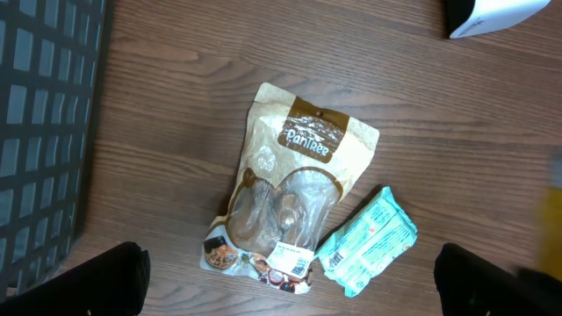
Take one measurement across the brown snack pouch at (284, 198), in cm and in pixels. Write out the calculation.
Real span ≈ 21.5 cm
Opposite edges: (252, 277), (321, 109)
Apparent span = √((321 − 252)² + (277 − 109)²) = 182 px
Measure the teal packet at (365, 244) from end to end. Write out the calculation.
Real span ≈ 12.2 cm
Opposite edges: (329, 278), (403, 211)
Apparent span = √((403 − 329)² + (278 − 211)²) = 100 px
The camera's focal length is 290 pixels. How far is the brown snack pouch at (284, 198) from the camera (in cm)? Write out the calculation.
Depth = focal length × real span / apparent span = 290 × 21.5 / 182 = 34.3 cm
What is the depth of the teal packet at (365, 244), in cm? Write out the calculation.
Depth = focal length × real span / apparent span = 290 × 12.2 / 100 = 35.4 cm
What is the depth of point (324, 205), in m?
0.340
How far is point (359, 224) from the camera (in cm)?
33.8
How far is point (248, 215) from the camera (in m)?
0.319
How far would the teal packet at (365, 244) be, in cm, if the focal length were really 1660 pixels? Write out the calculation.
Depth = focal length × real span / apparent span = 1660 × 12.2 / 100 = 202.5 cm
